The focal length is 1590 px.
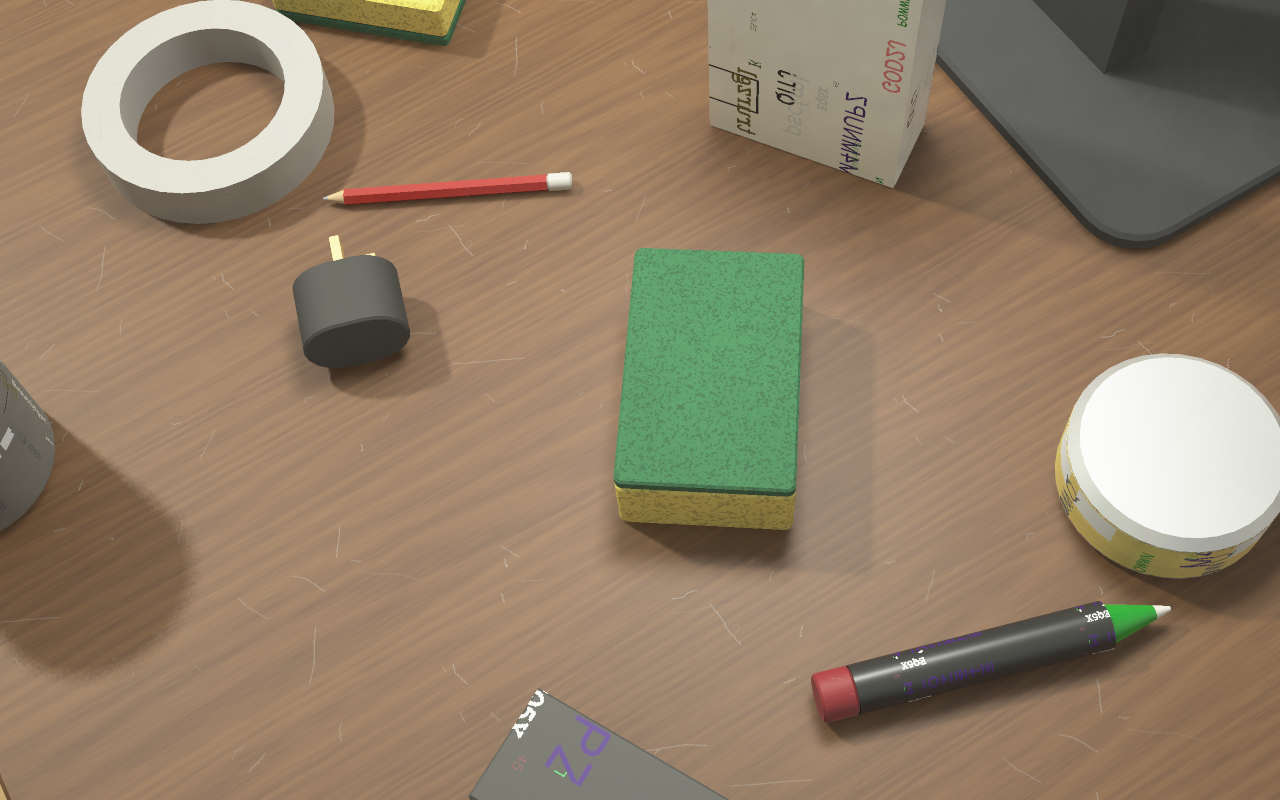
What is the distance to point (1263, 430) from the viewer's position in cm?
61.0

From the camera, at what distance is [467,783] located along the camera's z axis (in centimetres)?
59.7

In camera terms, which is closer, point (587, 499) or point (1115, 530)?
point (1115, 530)

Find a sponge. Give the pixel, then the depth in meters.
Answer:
(711,389), 0.626 meters

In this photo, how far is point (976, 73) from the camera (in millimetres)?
728

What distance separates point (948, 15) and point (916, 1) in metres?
0.147

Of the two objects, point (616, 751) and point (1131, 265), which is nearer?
point (616, 751)

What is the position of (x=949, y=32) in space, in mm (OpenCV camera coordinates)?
(144, -171, 740)

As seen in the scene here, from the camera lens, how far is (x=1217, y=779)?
0.584 metres

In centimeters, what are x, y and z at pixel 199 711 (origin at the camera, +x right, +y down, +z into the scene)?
(-17.0, 12.0, 61.6)

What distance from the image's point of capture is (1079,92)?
28.35 inches

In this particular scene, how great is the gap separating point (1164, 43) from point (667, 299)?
0.899 ft

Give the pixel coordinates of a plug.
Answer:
(350, 310)

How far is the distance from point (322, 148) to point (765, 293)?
0.751 ft

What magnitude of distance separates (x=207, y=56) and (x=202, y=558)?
258 mm

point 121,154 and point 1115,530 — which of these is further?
point 121,154

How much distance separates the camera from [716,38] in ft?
2.224

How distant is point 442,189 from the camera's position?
2.349 ft

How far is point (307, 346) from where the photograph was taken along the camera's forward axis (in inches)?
26.02
